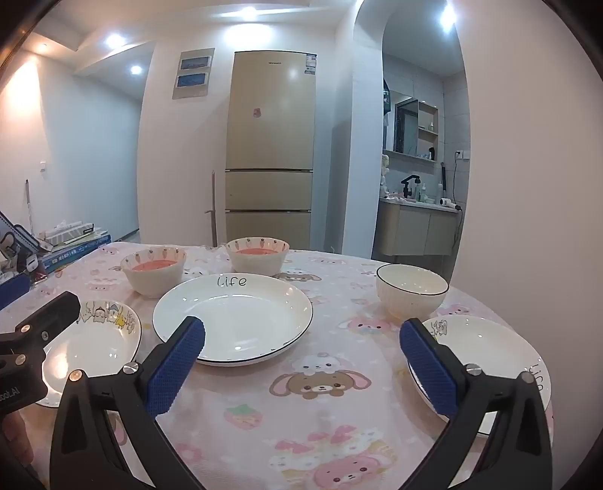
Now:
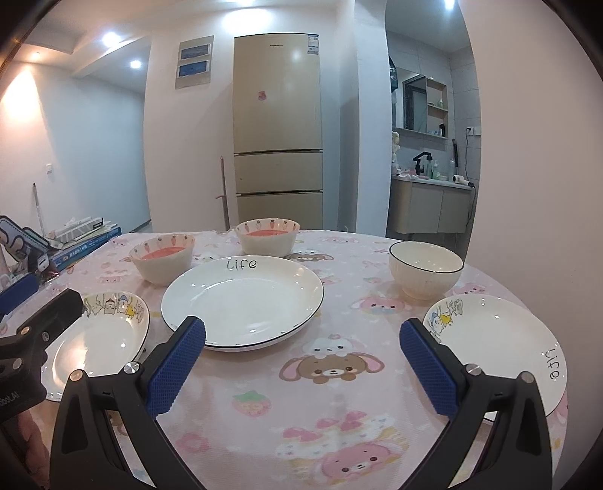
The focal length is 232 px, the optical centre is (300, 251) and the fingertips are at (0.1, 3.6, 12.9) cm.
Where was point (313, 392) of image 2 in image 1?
[303, 406]
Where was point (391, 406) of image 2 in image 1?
[378, 421]
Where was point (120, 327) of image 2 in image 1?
[111, 337]
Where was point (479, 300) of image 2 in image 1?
[463, 320]
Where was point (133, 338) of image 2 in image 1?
[124, 348]
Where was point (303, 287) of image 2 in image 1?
[293, 306]
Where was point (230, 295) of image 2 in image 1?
[221, 311]
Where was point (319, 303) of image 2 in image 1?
[308, 322]
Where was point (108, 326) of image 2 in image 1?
[98, 335]
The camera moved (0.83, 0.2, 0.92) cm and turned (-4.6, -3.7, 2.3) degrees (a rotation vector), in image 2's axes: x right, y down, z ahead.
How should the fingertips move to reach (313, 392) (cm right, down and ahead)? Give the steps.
Same point in image 1: (303, 406)
Lens distortion: too large to triangulate
Depth by eye ≈ 17.5 cm
Right of the camera ≈ 1.1 cm
Down from the camera ≈ 12.2 cm
Offset = (right, down, depth) - fingertips = (1.1, 12.2, 17.5) - (0.1, 3.6, 12.9) = (1.0, 8.6, 4.6) cm
Would closing now pinch that exact spot? no
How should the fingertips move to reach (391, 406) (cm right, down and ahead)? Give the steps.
Same point in image 1: (378, 421)
Lens distortion: too large to triangulate
Depth by eye ≈ 15.3 cm
Right of the camera ≈ 7.7 cm
Down from the camera ≈ 13.1 cm
Offset = (right, down, depth) - fingertips = (7.7, 13.1, 15.3) - (0.1, 3.6, 12.9) = (7.6, 9.5, 2.4) cm
Would closing now pinch that exact spot? no
